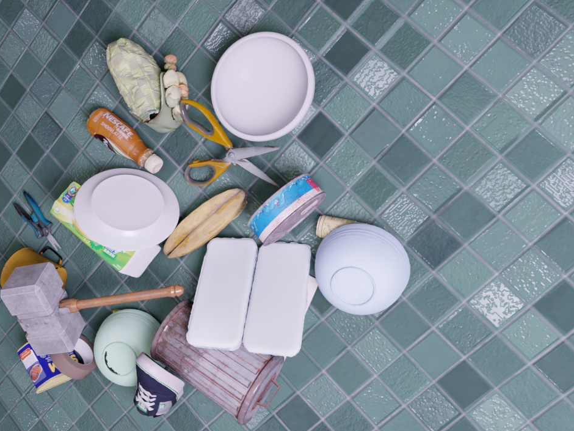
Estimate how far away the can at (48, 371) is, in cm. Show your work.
Edge pixels: (30, 378), (79, 354)
Real span ≈ 10.9 cm
Apparent span = sqrt((79 - 30)^2 + (378 - 354)^2) = 55 px
Focal length ≈ 560 px
Distance = focal length * real span / apparent span = 560 * 10.9 / 55 = 111.0 cm
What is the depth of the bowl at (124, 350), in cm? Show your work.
Edge pixels: (139, 309), (112, 382)
Real span ≈ 14.7 cm
Apparent span = sqrt((139 - 112)^2 + (382 - 309)^2) = 78 px
Distance = focal length * real span / apparent span = 560 * 14.7 / 78 = 105.5 cm
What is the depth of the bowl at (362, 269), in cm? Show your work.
Edge pixels: (314, 269), (410, 269)
Real span ≈ 15.0 cm
Apparent span = 410 - 314 = 96 px
Distance = focal length * real span / apparent span = 560 * 15.0 / 96 = 87.5 cm
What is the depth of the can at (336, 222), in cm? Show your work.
Edge pixels: (317, 236), (355, 220)
Real span ≈ 6.6 cm
Apparent span = sqrt((355 - 317)^2 + (236 - 220)^2) = 41 px
Distance = focal length * real span / apparent span = 560 * 6.6 / 41 = 90.1 cm
